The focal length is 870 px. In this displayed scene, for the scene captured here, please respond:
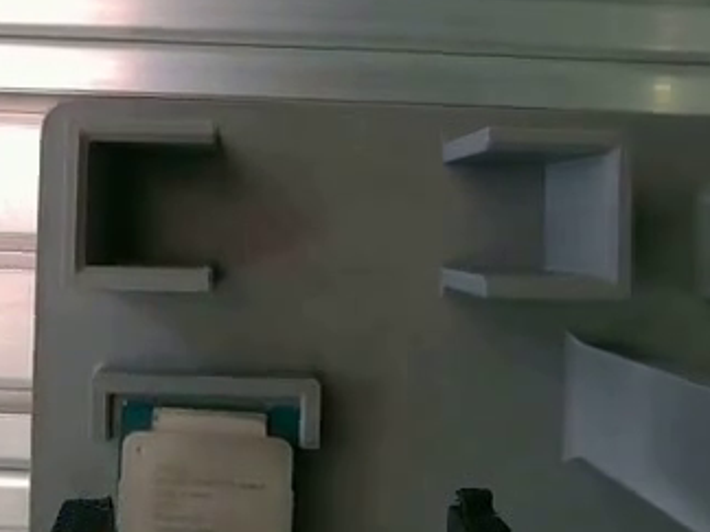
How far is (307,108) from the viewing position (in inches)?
9.16

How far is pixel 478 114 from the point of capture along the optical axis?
0.788ft

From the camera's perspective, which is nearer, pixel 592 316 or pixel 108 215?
pixel 108 215

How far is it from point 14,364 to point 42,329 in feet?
0.054

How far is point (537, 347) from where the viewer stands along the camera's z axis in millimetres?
245

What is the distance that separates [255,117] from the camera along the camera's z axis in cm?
23.1

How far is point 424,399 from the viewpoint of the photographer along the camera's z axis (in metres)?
0.241

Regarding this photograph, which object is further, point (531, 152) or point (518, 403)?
point (518, 403)

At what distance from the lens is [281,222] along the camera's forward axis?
0.233m

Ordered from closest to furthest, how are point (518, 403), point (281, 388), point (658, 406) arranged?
1. point (658, 406)
2. point (281, 388)
3. point (518, 403)

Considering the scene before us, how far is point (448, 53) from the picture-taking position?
24.4cm

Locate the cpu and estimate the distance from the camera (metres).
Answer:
(204, 509), 0.219 metres

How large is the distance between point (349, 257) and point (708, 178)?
0.328ft

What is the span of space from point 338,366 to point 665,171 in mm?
103

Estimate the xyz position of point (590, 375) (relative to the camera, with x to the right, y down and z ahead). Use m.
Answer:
(0.059, 0.027, 0.236)

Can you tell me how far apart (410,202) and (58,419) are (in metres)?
0.110

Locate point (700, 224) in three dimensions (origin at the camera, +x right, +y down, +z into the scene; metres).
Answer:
(0.092, -0.012, 0.248)

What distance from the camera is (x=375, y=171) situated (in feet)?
0.774
